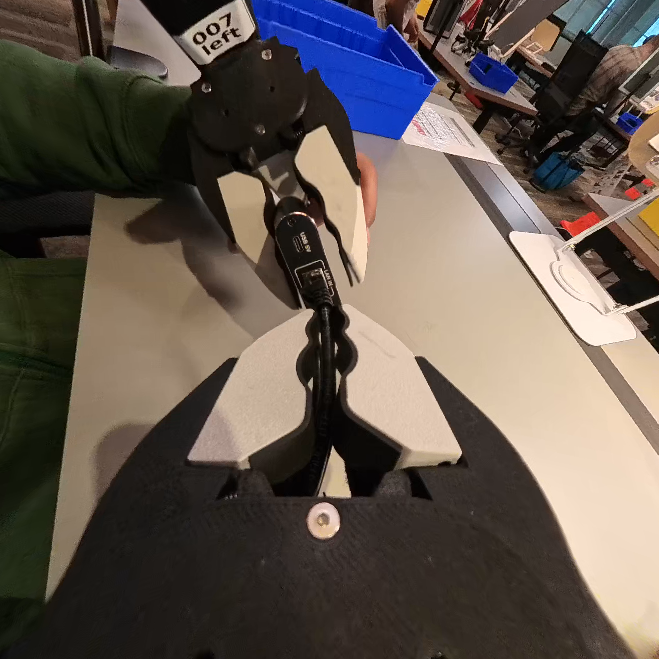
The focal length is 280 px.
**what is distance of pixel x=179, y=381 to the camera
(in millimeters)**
205 mm

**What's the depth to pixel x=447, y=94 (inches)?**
149.1 in

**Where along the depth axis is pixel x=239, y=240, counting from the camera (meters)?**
0.171 m

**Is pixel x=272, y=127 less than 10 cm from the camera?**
nope

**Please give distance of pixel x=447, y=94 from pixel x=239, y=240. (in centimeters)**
508.4 cm

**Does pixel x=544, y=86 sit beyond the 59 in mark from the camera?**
yep

